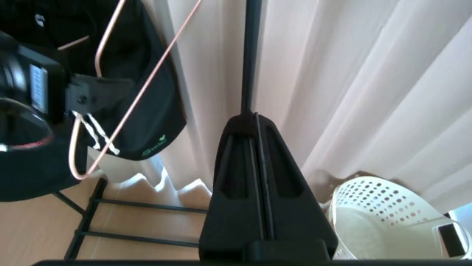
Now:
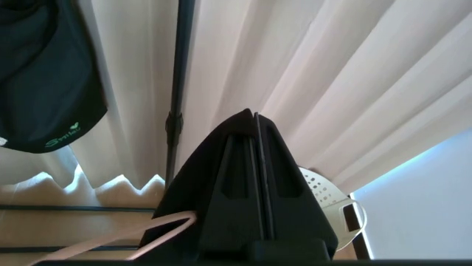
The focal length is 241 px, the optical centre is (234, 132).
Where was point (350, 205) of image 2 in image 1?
[449, 226]
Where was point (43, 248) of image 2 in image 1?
[139, 238]
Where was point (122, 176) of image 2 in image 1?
[199, 180]
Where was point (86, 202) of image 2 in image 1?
[171, 202]
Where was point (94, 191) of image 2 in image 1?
[176, 192]
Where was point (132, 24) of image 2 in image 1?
[206, 48]
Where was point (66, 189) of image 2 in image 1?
[155, 189]
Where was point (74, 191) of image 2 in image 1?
[161, 192]
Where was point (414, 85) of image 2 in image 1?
out of view
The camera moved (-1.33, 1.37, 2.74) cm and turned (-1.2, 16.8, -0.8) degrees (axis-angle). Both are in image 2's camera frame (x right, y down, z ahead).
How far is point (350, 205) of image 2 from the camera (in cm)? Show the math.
Match in image 1: (449, 226)
Lens distortion: small
Without the rotation = (449, 226) rotated by (1.2, -16.8, 0.8) degrees = (344, 206)
Parallax in x = 344 - 350 = -6 px, too small to triangulate
Depth ≈ 109.2 cm
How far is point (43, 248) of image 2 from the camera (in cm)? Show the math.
Match in image 1: (139, 238)
Lens distortion: small
Without the rotation = (139, 238) rotated by (1.2, -16.8, 0.8) degrees = (43, 249)
Parallax in y = 249 - 248 = 1 px, too small to triangulate
Depth ≈ 94.6 cm
